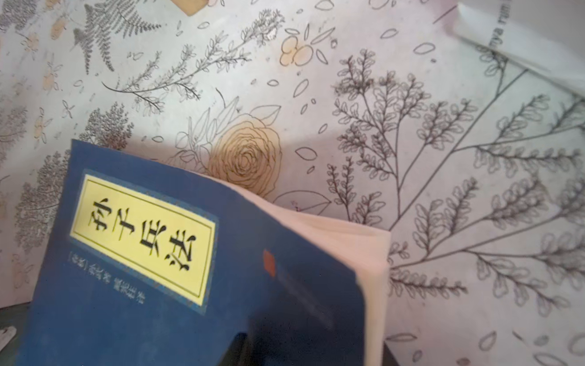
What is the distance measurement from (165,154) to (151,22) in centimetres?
8.5

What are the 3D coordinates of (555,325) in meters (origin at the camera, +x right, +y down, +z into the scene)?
(0.070, 0.035, 0.077)

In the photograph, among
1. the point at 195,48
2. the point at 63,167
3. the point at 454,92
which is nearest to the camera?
the point at 454,92

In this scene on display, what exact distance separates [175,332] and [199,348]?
0.50 inches

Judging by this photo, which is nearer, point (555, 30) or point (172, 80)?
point (555, 30)

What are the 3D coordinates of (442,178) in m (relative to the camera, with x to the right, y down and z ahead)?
(0.049, -0.001, 0.096)

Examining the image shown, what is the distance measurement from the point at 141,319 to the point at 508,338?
0.124 meters

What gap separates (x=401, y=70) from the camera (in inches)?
4.29

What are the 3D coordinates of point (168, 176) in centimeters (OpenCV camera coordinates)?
(-4.9, -0.3, 12.2)

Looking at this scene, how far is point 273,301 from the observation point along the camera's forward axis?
85 millimetres

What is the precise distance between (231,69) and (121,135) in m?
0.081

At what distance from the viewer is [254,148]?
0.439 feet

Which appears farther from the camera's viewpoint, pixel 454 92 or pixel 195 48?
pixel 195 48

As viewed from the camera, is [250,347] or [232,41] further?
[232,41]

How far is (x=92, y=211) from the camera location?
0.476 ft

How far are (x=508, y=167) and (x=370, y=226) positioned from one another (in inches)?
1.79

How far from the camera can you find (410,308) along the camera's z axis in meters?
0.093

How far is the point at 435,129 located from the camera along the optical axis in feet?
0.327

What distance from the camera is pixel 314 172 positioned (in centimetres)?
11.8

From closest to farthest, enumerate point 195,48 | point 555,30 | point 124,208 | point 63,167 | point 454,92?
point 555,30, point 454,92, point 124,208, point 195,48, point 63,167

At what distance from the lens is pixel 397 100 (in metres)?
0.108

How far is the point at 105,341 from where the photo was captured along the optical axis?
127 millimetres

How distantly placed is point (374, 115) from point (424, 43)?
30mm
